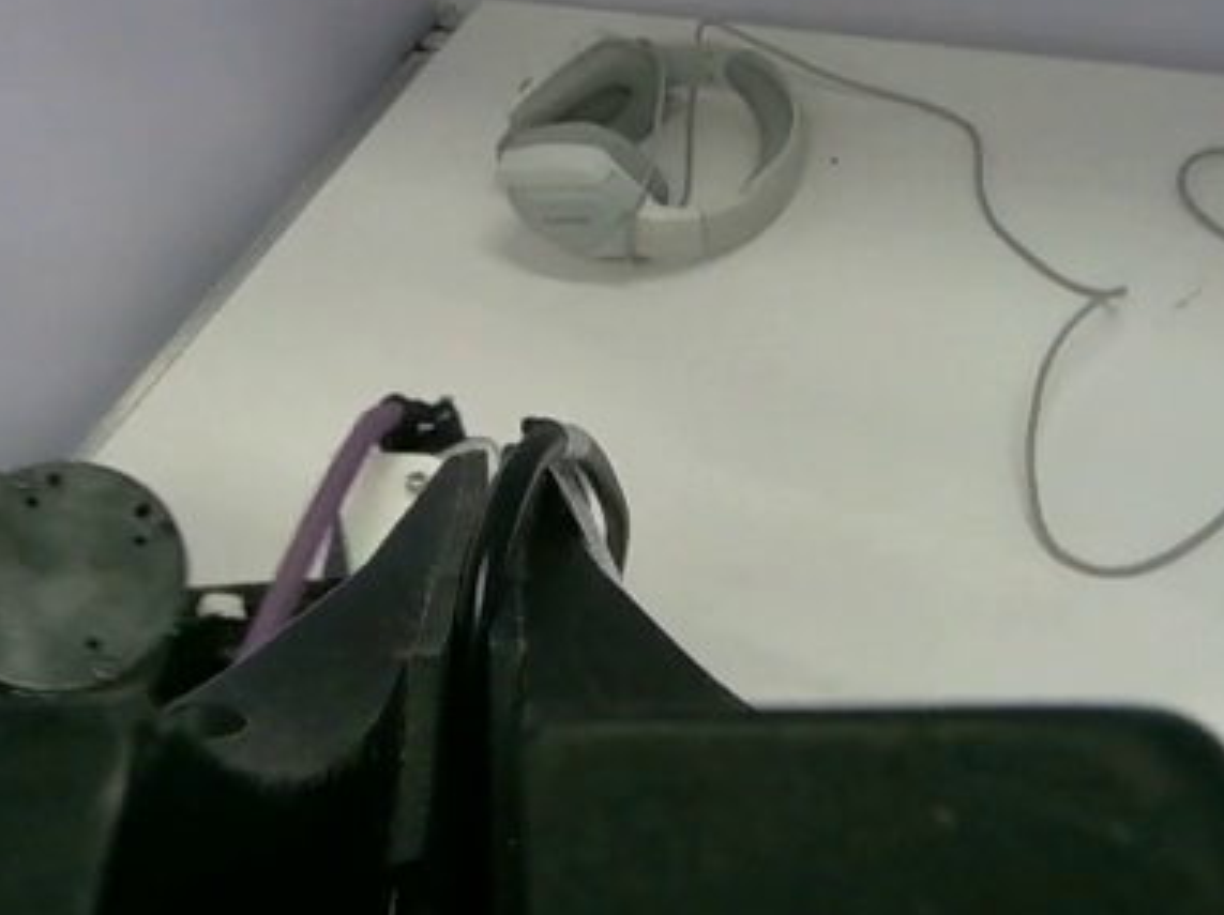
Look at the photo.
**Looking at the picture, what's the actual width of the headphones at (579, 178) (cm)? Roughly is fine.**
20 cm

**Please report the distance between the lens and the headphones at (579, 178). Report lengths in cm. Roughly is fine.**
82 cm

